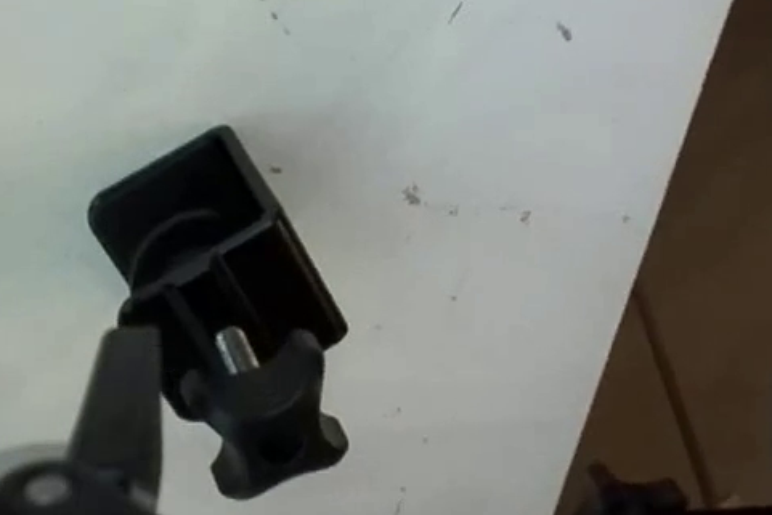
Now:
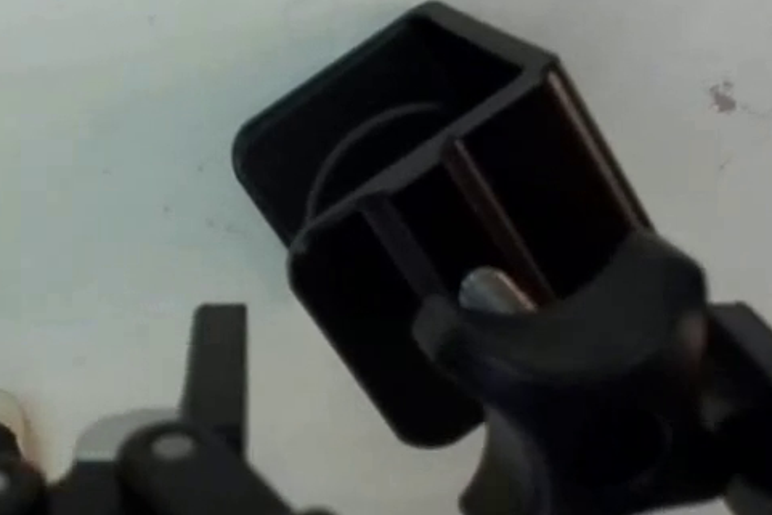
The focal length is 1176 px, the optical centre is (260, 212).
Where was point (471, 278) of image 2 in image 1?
[222, 334]
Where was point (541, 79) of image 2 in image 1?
[273, 222]
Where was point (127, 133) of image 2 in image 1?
[19, 194]
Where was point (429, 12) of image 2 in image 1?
[222, 134]
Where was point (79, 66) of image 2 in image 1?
out of view
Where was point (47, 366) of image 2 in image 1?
out of view
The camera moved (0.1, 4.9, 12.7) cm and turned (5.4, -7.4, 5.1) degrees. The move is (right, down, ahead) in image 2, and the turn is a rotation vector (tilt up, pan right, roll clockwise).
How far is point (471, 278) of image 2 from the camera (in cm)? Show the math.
Match in image 1: (222, 334)
Lens distortion: small
Corrected for the turn = (222, 334) rotated by (-5.4, 7.4, -5.1) degrees = (391, 444)
Disparity in y = 444 - 278 = 166 px
Pixels from centre = 444 - 212 = 232 px
Depth = (focal length * move down - pixels from centre * move ahead) / disparity = (1176 * 4.9 - 232 * 12.7) / 166 = (5762.4 - 2946.4) / 166 = 2816 / 166 = 17.0 cm
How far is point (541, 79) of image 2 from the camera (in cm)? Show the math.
Match in image 1: (273, 222)
Lens distortion: small
Corrected for the turn = (273, 222) rotated by (-5.4, 7.4, -5.1) degrees = (432, 326)
Disparity in y = 326 - 79 = 247 px
Pixels from centre = 326 - 212 = 114 px
Depth = (focal length * move down - pixels from centre * move ahead) / disparity = (1176 * 4.9 - 114 * 12.7) / 247 = (5762.4 - 1447.8) / 247 = 4314.6 / 247 = 17.5 cm
